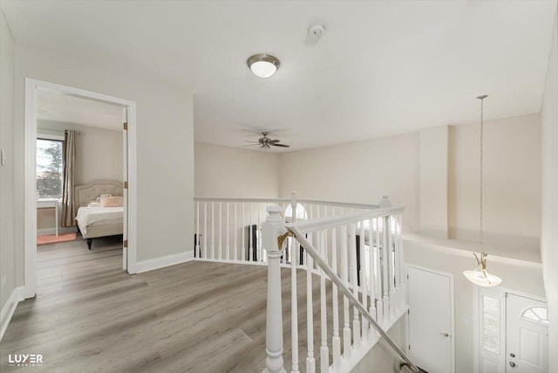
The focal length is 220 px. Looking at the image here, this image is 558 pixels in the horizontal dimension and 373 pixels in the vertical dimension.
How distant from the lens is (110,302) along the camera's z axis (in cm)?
212

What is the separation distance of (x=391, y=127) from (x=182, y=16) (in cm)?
470

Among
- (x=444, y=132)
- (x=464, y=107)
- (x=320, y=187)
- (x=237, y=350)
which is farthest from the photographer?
(x=320, y=187)

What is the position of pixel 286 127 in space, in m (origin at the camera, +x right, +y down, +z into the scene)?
(0.17, -1.36, 5.11)

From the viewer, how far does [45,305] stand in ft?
6.78

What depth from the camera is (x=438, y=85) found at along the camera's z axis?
2969mm

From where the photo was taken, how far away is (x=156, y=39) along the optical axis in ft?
6.85

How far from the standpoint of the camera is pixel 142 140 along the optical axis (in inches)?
111

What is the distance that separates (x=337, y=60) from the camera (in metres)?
2.42

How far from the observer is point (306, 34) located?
2.01m

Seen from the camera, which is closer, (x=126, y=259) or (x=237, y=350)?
(x=237, y=350)

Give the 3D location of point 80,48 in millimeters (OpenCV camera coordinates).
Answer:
(-1977, -1373, 2211)

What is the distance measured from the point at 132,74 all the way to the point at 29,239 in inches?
81.0

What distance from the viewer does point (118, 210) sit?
14.8 ft

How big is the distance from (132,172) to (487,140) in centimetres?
642

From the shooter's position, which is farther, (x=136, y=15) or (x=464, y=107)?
(x=464, y=107)

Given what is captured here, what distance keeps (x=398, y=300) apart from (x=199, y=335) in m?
2.05

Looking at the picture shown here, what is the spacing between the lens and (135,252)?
2746mm

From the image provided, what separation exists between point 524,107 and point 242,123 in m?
5.11

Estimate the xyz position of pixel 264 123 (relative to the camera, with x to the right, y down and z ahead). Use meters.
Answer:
(-0.31, -1.37, 4.84)

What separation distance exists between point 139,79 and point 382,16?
109 inches

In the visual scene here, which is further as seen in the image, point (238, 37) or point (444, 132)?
point (444, 132)

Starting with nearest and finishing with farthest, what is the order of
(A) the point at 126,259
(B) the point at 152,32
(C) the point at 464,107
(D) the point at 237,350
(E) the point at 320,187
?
(D) the point at 237,350 < (B) the point at 152,32 < (A) the point at 126,259 < (C) the point at 464,107 < (E) the point at 320,187
